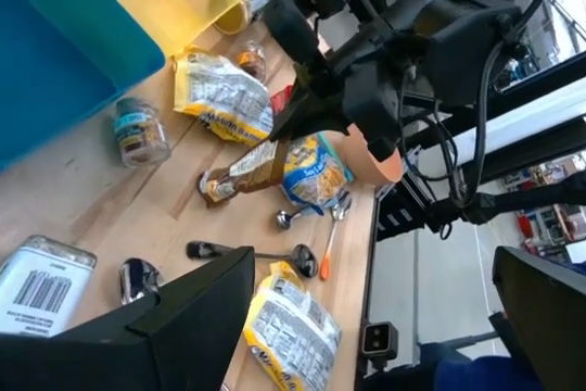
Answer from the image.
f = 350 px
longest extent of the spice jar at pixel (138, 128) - 62 mm
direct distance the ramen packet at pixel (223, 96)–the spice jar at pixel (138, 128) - 116 mm
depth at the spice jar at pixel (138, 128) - 312 mm
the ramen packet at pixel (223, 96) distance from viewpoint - 403 mm
